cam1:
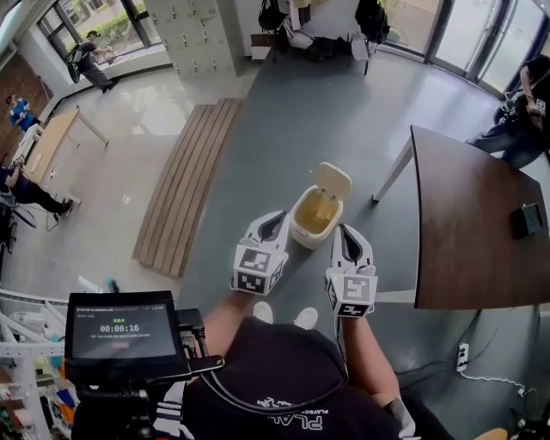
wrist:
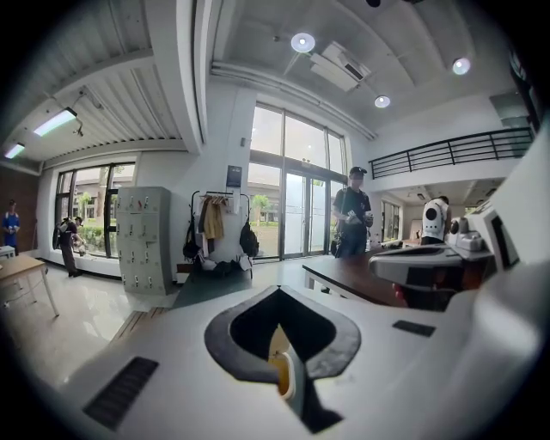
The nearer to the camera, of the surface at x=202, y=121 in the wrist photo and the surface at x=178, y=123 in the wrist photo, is the surface at x=178, y=123 in the wrist photo.
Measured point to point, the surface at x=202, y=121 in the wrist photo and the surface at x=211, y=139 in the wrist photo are 0.67 m apart.
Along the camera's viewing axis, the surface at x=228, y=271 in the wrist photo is 2.06 m out.
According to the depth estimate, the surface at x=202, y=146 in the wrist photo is 2.20 m from the camera.
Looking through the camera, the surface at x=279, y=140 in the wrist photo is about 3.15 m away.
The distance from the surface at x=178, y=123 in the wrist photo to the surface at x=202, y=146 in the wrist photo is 0.97 m.
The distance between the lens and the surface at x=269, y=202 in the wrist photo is 3.12 m.
